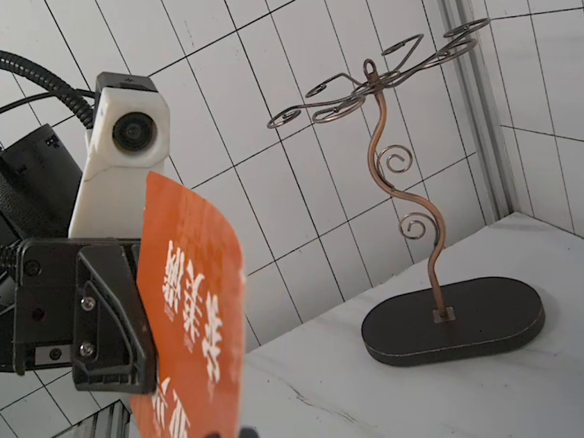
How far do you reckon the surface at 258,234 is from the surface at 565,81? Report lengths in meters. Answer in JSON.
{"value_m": 0.458}
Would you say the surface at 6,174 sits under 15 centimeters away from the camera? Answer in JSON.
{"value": false}
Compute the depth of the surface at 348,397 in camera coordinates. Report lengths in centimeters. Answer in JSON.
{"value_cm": 61.6}
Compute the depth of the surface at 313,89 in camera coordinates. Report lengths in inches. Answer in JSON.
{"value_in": 27.7}
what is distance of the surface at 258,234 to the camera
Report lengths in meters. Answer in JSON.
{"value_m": 0.757}
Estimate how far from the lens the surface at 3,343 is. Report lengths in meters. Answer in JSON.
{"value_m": 0.304}
